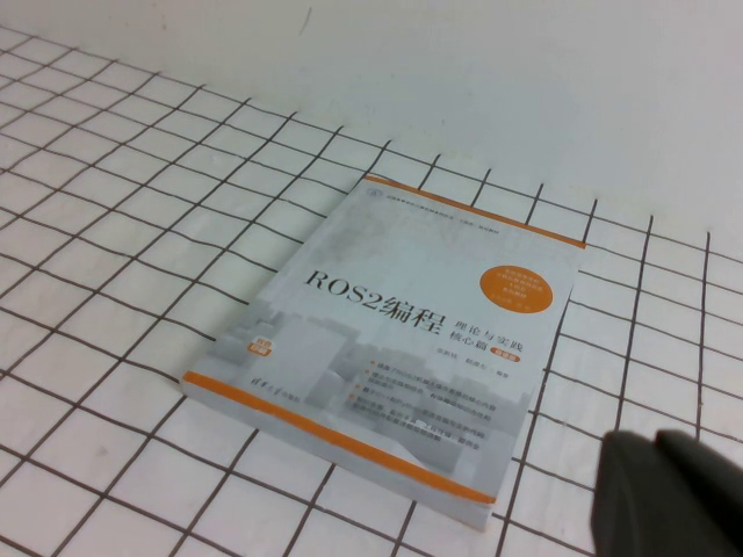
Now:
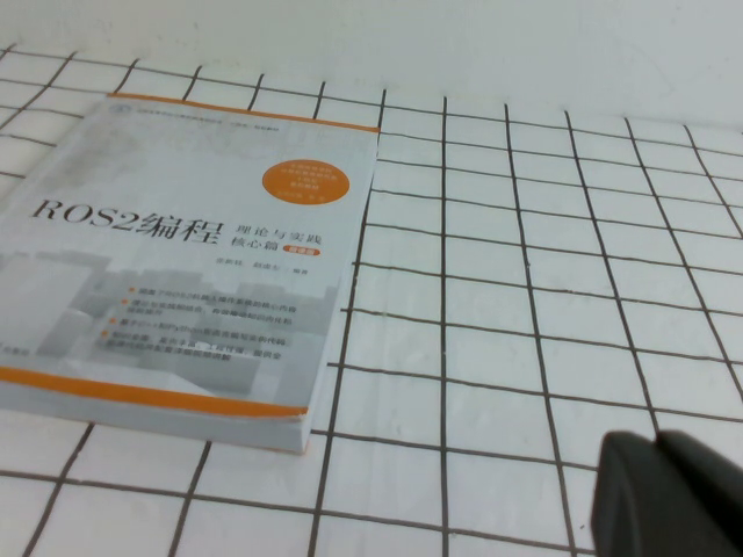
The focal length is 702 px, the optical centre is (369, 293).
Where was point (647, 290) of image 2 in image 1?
out of view
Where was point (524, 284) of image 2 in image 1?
[693, 422]
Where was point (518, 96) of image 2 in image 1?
[721, 227]
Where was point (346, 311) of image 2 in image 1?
[533, 413]
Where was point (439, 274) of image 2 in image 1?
[618, 396]
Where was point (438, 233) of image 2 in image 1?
[623, 355]
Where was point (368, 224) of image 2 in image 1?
[561, 334]
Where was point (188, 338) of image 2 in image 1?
[411, 414]
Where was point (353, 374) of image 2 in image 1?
[531, 472]
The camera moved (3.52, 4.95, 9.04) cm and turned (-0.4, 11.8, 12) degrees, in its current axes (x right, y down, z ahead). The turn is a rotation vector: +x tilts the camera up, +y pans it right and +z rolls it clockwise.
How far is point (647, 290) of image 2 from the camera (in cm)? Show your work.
Match in image 1: out of view, so can't triangulate
Depth ≈ 40.9 cm
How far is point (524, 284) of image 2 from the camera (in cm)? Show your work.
Match in image 1: (693, 422)
Lens distortion: small
Without the rotation = (693, 422) rotated by (0.4, -11.8, -12) degrees = (549, 357)
Disparity in y = 357 - 284 = 73 px
Pixels from centre = 357 - 293 = 64 px
Depth = (focal length · move down - pixels from centre · move ahead) / disparity = (702 · 4.95 - 64 · 9.04) / 73 = (3474.9 - 578.56) / 73 = 2896.34 / 73 = 39.7 cm
